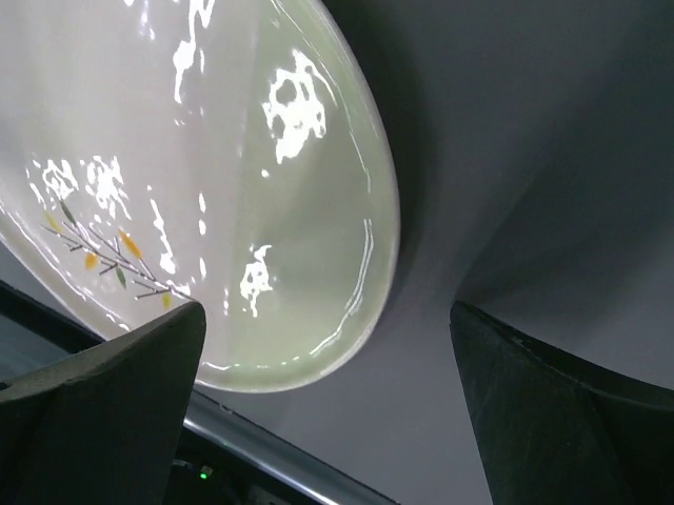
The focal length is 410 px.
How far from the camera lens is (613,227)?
0.12 meters

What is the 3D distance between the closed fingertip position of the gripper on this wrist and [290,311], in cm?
3.9

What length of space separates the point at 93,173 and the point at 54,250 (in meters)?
0.07

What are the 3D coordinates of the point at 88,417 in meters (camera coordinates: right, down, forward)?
(-0.048, 0.031, 0.078)

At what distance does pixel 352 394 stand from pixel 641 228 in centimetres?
13.9

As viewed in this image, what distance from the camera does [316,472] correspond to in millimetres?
255

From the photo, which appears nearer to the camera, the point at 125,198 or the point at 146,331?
the point at 146,331

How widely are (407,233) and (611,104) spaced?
0.218 ft

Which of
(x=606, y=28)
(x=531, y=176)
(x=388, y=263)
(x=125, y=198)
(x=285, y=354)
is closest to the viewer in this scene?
(x=606, y=28)

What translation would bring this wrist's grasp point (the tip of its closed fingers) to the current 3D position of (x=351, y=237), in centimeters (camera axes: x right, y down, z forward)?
(0.9, -2.7, 0.1)

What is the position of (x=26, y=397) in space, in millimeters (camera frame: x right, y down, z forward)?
(-51, 23, 67)

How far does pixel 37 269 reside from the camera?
0.23 metres

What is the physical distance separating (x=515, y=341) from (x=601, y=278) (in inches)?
1.66

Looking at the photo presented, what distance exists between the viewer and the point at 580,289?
0.424 ft

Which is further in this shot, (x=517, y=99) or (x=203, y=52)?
(x=203, y=52)

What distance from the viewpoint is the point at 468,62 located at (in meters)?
0.11

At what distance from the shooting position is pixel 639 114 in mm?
99

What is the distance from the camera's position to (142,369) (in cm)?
10.0

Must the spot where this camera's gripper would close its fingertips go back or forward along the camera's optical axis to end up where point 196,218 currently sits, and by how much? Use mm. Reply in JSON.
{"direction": "forward", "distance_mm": 23}

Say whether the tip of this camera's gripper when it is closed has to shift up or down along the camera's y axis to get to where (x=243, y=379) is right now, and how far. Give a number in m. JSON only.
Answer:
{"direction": "down", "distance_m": 0.042}

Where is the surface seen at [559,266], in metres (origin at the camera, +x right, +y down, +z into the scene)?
(0.069, 0.003, 0.127)

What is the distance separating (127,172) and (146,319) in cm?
9.3

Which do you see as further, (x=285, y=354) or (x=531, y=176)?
(x=285, y=354)

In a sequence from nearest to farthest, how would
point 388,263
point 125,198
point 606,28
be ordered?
point 606,28
point 388,263
point 125,198

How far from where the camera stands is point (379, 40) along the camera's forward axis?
0.363ft

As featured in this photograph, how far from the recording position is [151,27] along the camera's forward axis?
13.2 centimetres

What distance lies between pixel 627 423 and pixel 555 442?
2.3 cm
